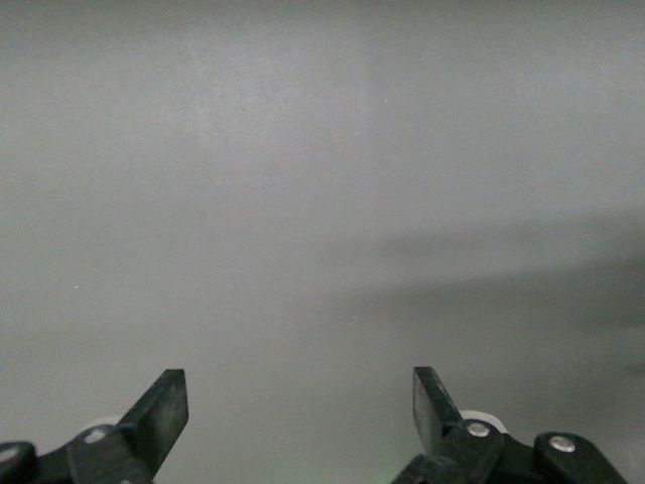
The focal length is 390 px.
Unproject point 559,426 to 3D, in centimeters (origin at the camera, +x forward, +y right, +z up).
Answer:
(58.3, 35.3, -27.1)

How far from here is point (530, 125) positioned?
0.487m

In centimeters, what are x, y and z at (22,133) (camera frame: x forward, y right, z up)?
(50.5, -39.5, 14.7)

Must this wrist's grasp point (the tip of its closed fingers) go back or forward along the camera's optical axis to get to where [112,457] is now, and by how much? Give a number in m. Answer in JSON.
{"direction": "back", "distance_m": 0.068}

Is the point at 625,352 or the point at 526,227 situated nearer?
the point at 526,227

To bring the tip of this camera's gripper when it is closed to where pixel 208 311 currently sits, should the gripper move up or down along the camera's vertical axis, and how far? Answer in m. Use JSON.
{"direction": "down", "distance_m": 0.030}

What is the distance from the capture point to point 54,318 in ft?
1.850

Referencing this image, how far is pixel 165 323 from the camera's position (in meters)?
0.561

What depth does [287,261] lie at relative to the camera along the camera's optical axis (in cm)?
53.6

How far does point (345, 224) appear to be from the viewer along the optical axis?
52.2cm

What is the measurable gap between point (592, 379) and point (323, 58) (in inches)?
22.97

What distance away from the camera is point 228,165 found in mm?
508

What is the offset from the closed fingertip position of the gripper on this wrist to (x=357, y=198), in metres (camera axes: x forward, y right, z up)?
(0.349, 0.052, 0.125)

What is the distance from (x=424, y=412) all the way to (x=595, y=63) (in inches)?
20.66

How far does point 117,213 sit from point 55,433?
37.7 centimetres

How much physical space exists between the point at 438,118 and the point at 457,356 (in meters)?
0.331

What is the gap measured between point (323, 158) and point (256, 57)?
0.146 m

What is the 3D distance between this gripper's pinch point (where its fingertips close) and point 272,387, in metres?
0.448

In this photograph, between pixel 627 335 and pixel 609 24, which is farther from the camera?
pixel 627 335

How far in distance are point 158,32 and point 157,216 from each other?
22.8 centimetres

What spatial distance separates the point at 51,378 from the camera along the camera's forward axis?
58.7 cm

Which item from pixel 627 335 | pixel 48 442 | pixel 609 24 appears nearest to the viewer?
pixel 609 24

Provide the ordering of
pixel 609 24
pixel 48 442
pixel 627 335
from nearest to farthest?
pixel 609 24 → pixel 627 335 → pixel 48 442

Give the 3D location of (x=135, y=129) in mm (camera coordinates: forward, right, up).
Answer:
(500, -245, 150)

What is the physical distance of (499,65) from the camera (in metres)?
0.471

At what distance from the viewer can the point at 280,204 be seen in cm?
51.8

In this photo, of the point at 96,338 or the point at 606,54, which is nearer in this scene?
the point at 606,54
